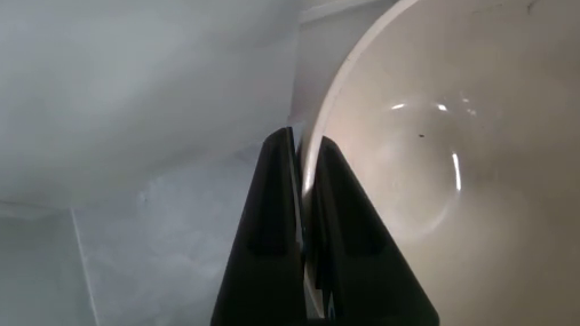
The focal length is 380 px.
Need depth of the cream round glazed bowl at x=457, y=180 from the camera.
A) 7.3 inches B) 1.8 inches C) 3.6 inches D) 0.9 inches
A
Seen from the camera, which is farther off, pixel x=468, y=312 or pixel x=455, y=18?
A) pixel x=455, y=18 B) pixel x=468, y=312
B
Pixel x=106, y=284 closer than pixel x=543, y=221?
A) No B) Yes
A
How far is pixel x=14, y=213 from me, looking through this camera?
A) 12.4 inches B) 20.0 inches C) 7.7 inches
B
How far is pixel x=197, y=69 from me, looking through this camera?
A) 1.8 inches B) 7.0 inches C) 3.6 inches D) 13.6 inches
D
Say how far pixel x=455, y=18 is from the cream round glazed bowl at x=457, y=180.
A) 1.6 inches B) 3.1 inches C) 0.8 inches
B
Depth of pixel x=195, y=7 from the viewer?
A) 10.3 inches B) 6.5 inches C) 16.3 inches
A
